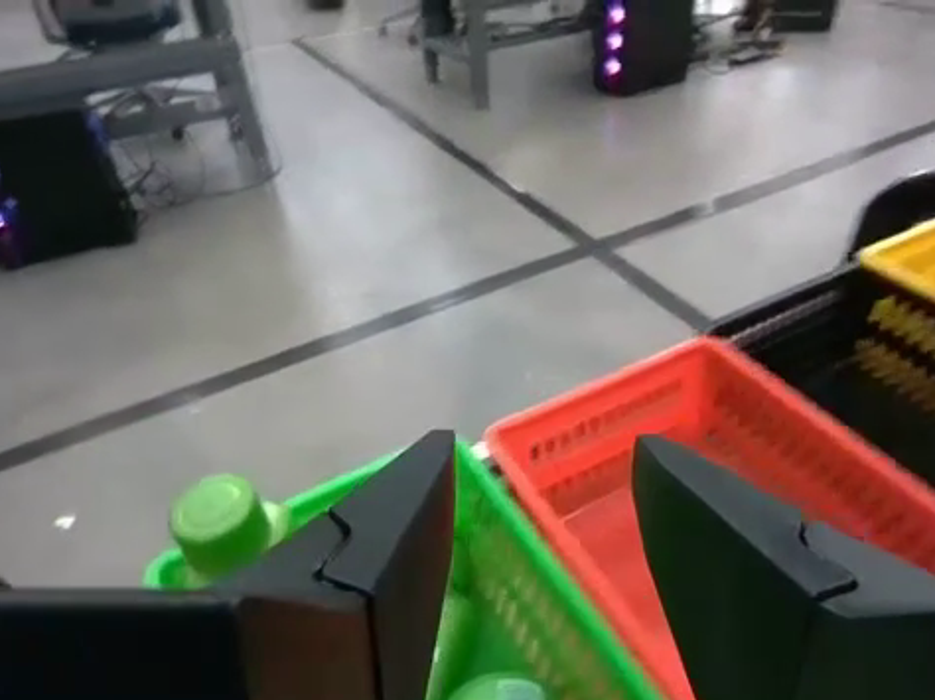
The gripper-frame vertical offset from the gripper line to the green bottle at pixel (229, 525) comes out to 3.7 centimeters down.
Relative to the jaws, the side-to-side position of the green bottle at pixel (229, 525) is 7.5 centimeters left.
Relative to my fingers, the orange bin at pixel (697, 395) is on my right.
The along-axis distance from the fingertips to the green bottle at pixel (229, 525) works out to 3.8 centimeters.
Relative to the camera, the orange bin at pixel (697, 395) sits at a depth of 27.5 centimeters.
